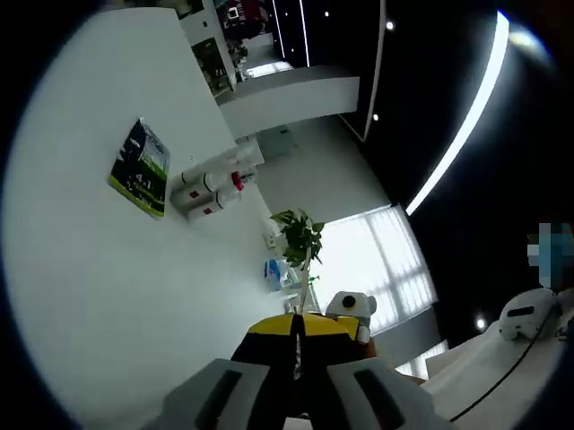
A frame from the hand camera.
How much distance separates the camera from the green packet near 141,167? The green packet near 141,167 lies at roughly 0.7 feet from the camera.
How much distance separates the camera from the spot at pixel 326,124? The spot at pixel 326,124 lies at roughly 11.1 feet from the camera.
How much distance separates the camera from the spot at pixel 440,166? The spot at pixel 440,166 lies at roughly 4.6 feet from the camera.
How much distance separates the camera from the spot at pixel 270,75? The spot at pixel 270,75 lies at roughly 7.1 feet from the camera.
